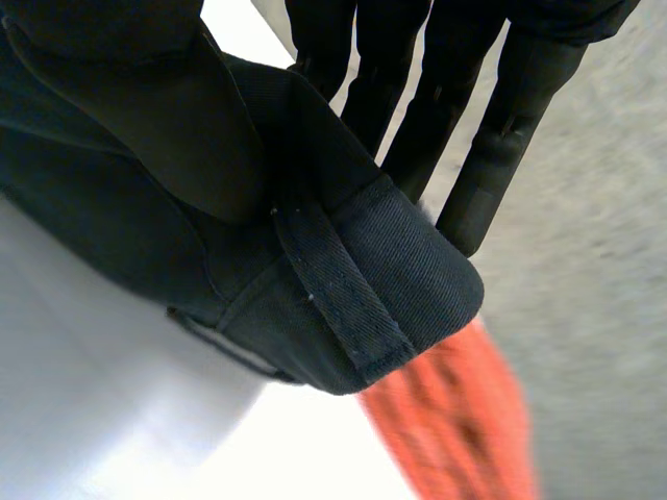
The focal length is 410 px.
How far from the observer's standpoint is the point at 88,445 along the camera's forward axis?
0.487 feet

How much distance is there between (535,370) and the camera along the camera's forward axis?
69.4 cm

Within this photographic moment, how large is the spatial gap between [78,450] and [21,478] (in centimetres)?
1.8

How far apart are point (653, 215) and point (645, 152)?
89 mm

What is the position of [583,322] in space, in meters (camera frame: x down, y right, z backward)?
(0.120, 0.399, -0.642)

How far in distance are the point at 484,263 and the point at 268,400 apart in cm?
52.0

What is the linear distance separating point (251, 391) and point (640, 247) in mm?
612

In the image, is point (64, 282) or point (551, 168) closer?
point (64, 282)

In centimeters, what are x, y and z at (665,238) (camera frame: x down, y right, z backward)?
(-1.2, 46.9, -56.9)

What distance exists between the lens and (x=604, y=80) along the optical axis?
0.528 metres

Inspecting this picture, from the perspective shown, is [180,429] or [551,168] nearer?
[180,429]

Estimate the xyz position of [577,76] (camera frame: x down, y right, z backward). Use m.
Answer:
(-0.224, 0.326, -0.534)

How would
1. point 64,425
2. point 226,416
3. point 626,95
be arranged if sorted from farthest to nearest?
point 626,95 → point 226,416 → point 64,425

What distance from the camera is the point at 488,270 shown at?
66.1cm

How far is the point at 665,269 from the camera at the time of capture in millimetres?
582

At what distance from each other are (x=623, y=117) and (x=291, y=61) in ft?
1.542

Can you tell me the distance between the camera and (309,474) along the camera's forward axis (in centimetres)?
22.0

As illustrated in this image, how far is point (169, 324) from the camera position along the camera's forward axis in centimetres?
20.0

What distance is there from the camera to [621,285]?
60.8cm

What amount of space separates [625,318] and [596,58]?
1.249ft

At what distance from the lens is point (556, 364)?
0.680 m

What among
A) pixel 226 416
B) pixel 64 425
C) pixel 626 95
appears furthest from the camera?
pixel 626 95

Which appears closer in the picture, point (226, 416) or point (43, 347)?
point (43, 347)
